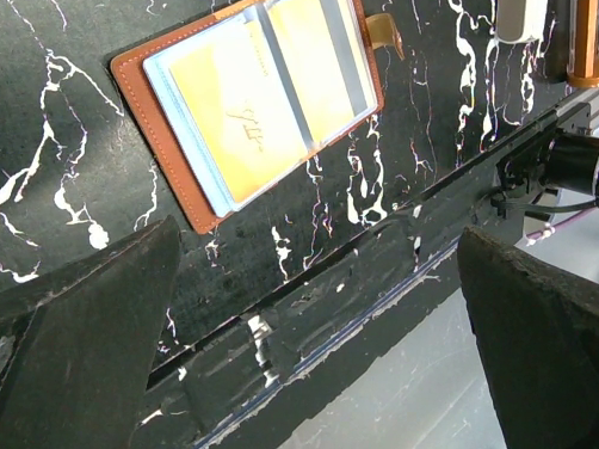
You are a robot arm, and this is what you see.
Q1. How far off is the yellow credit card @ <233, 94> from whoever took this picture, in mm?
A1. Depth: 245 mm.

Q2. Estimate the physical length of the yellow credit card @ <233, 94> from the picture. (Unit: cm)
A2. Probably 8.7 cm.

